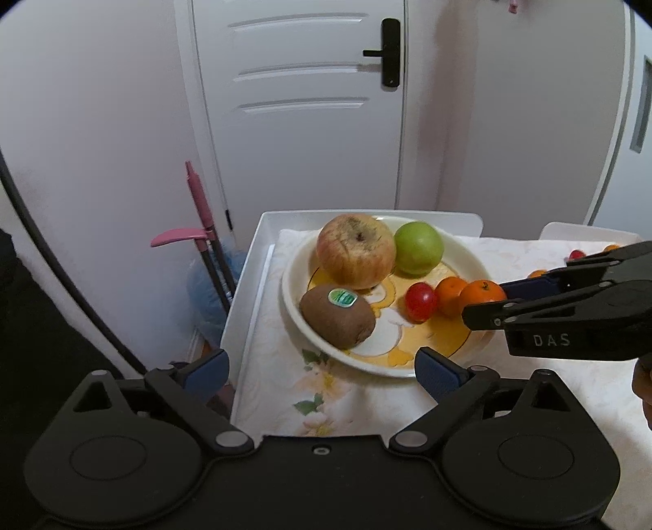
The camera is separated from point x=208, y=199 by 48.3 inches.
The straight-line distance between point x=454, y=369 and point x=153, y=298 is 35.8 inches.
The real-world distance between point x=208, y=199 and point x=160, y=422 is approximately 51.7 inches.
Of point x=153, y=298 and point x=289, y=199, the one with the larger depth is point x=289, y=199.
